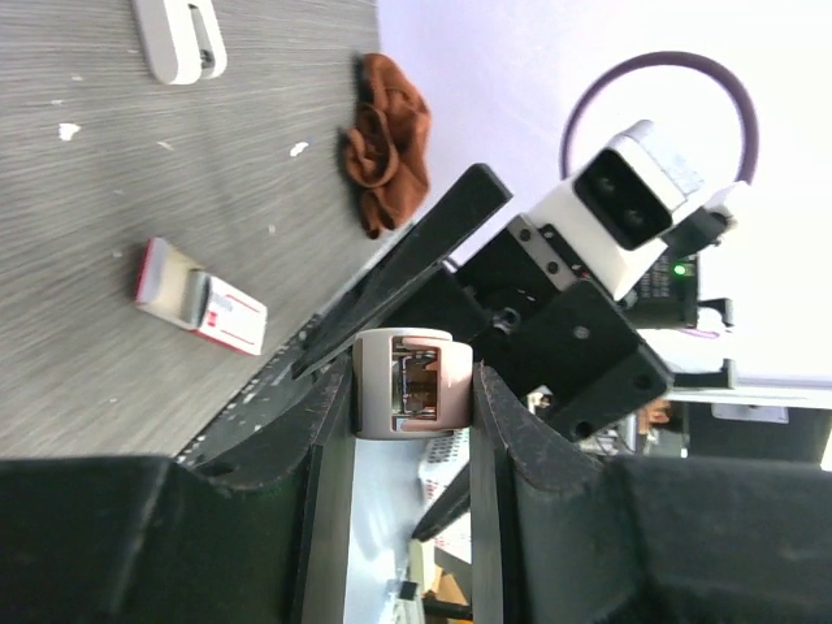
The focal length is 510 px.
**Question:** Along whichever side is longest, how long is the brown cloth? Tell me briefly.
**Answer:** around 194 millimetres

**Question:** Find the distance between the brown cloth and the camera. Tell me briefly.
**Answer:** Maybe 575 millimetres.

**Question:** If I drew a straight line from the stapler at (x=180, y=29) to the brown cloth at (x=388, y=137), how long would it be? Tell me briefly.
**Answer:** 315 millimetres or so.

